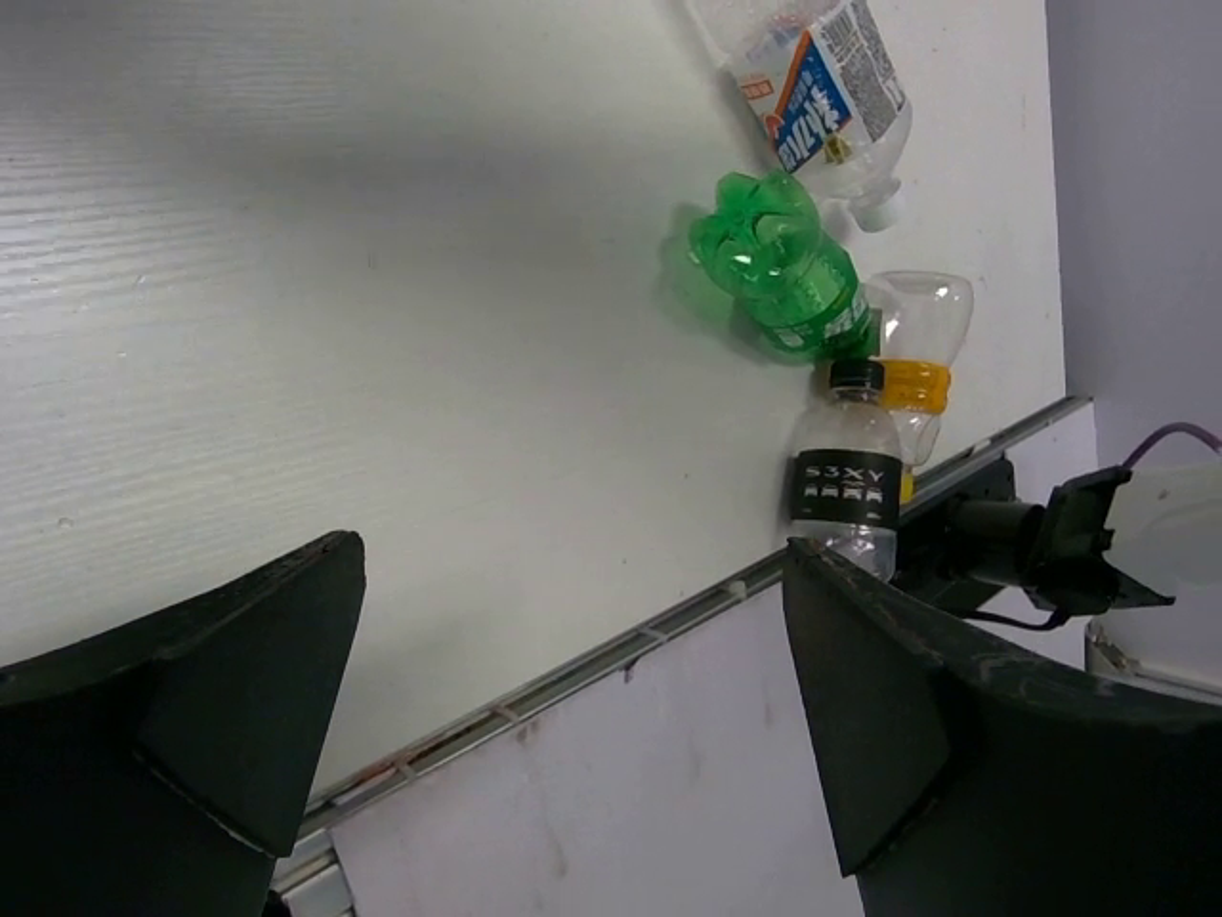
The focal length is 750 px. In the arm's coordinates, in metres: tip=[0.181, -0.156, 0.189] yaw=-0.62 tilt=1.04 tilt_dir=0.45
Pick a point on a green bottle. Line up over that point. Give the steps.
Green bottle: pixel (766, 249)
Spot straight below the gripper: (295, 498)
Offset right in the picture: about 0.198 m
Offset up in the picture: about 0.113 m
Picture right, in the arm's axes = (cos(yaw), sin(yaw)) = (cos(-0.62), sin(-0.62)) = (0.814, -0.581)
Picture up, in the arm's axes = (-sin(yaw), cos(yaw)) = (0.581, 0.814)
Move = offset right * picture right + offset up * picture up = 0.198 * (0.814, -0.581) + 0.113 * (0.581, 0.814) = (0.227, -0.023) m
Goal = tip + move = (0.181, -0.156) + (0.227, -0.023) = (0.408, -0.179) m
Length of the move = sqrt(0.227^2 + (-0.023)^2) = 0.228 m
Lined up already (within 0.02 m)? 0.228 >= 0.02, so no
